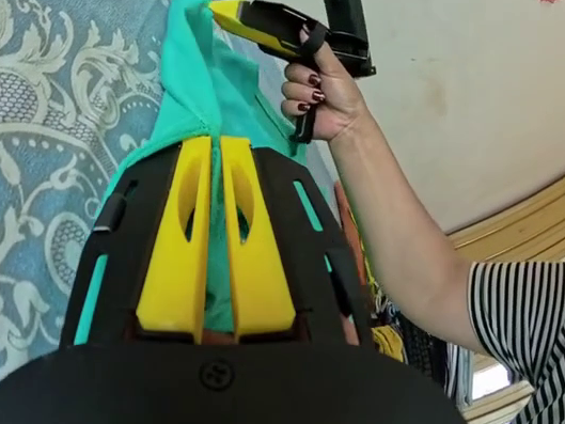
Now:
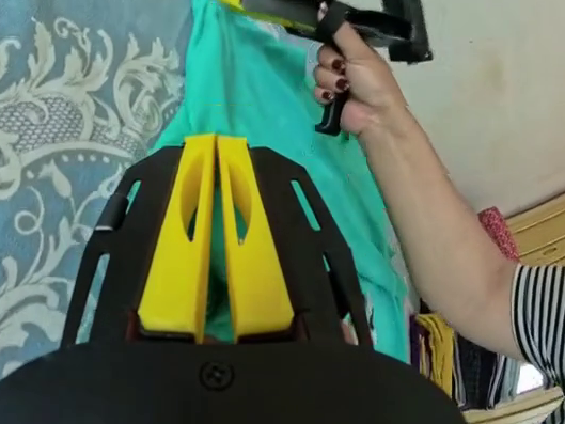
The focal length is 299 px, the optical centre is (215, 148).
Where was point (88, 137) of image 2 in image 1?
[41, 121]
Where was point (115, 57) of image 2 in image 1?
[75, 41]
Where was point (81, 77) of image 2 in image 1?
[38, 56]
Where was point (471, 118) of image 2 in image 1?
[412, 137]
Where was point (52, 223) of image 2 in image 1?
out of view
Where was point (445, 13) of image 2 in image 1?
[394, 37]
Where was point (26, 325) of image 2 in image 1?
out of view
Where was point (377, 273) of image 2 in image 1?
hidden
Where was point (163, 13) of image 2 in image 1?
[126, 6]
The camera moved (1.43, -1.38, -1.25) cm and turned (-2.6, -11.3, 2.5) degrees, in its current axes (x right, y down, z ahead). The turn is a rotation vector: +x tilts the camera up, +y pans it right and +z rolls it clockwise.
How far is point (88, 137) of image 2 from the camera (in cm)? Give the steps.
Match in image 1: (41, 121)
Lens distortion: too large to triangulate
Depth ≈ 19.9 cm
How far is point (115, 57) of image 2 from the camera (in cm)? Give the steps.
Match in image 1: (75, 41)
Lens distortion: too large to triangulate
Depth ≈ 24.7 cm
